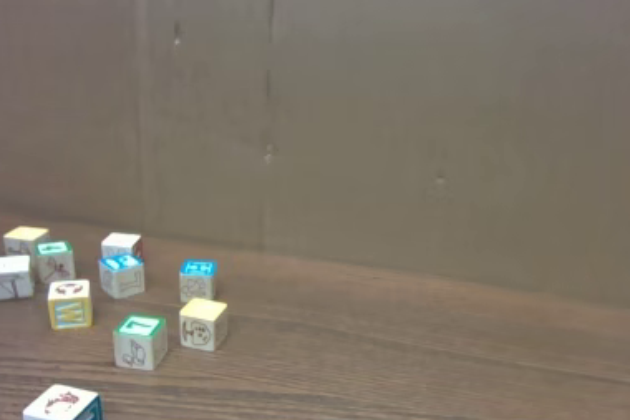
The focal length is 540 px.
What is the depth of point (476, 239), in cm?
61.4
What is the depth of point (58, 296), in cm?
43.5
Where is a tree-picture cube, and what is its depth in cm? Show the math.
Pixel: (204, 324)
Opposite edges: (203, 299), (203, 349)
Size in pixels = 349 - 299 = 50 px
Real size: about 4.1 cm
Depth = focal length * real size / size in pixels = 540 * 4.1 / 50 = 44.3 cm
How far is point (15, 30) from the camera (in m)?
0.570
